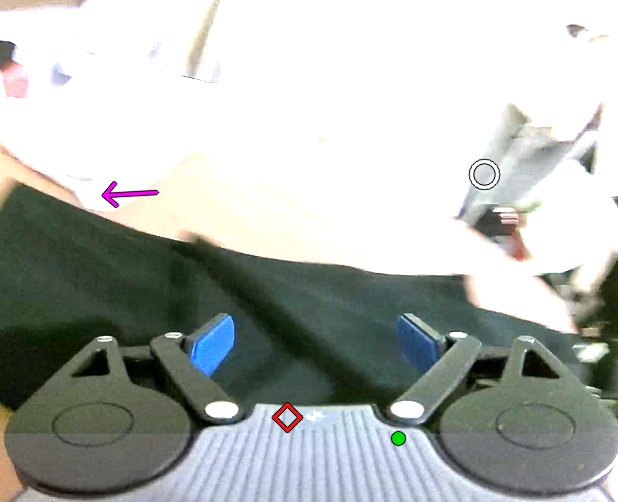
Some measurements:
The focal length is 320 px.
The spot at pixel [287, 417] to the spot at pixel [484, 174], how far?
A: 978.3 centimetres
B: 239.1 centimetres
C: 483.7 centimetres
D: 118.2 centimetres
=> D: 118.2 centimetres
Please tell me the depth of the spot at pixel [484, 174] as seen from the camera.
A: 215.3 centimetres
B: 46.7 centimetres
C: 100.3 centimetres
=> C: 100.3 centimetres
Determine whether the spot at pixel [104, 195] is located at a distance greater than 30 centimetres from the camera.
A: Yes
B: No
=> A: Yes
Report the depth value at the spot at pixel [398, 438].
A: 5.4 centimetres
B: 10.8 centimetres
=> A: 5.4 centimetres
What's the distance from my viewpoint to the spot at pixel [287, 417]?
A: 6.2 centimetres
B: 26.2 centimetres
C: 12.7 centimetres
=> A: 6.2 centimetres
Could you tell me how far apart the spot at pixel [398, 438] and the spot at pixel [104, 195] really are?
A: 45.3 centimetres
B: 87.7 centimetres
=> A: 45.3 centimetres
